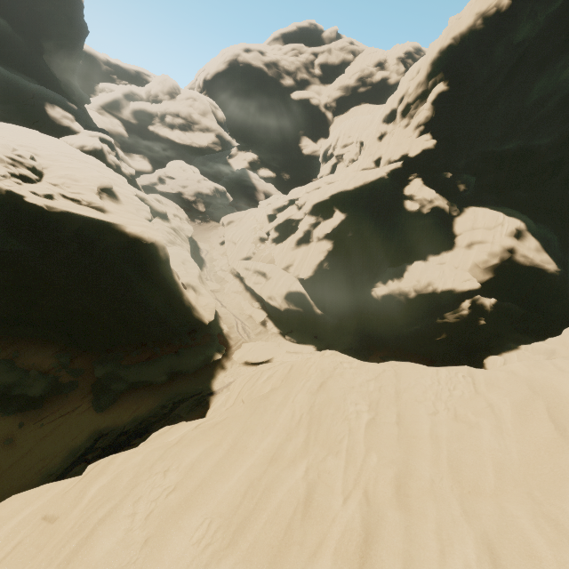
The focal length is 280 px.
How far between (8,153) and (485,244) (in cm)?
3900

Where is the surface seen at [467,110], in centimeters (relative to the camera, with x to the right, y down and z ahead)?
(2083, -1982, 3244)

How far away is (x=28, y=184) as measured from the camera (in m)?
18.2

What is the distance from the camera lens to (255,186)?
78562 millimetres

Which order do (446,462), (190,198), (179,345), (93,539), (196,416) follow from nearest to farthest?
(93,539)
(446,462)
(196,416)
(179,345)
(190,198)

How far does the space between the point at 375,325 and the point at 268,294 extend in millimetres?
12395

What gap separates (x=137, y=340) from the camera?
20.8m

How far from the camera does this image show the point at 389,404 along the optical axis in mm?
10477

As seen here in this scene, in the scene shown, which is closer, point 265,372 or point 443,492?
point 443,492

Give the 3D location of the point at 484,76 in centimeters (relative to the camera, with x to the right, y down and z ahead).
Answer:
(2200, -2298, 3136)

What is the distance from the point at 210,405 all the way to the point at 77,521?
13929mm

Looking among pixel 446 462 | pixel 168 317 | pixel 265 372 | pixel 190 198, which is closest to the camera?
pixel 446 462

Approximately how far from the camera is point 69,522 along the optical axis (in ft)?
24.9

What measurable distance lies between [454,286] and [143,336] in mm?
27473

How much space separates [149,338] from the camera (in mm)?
21234

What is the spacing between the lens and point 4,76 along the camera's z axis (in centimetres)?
3741

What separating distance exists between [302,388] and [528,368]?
888 centimetres

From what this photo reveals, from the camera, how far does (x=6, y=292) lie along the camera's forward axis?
16750mm

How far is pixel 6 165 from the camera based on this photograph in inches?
692

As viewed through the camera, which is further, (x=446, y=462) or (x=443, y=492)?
(x=446, y=462)

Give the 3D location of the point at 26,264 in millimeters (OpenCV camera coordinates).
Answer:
(-15291, -1184, 16844)

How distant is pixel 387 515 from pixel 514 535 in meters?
2.45

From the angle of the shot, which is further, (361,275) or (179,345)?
(361,275)
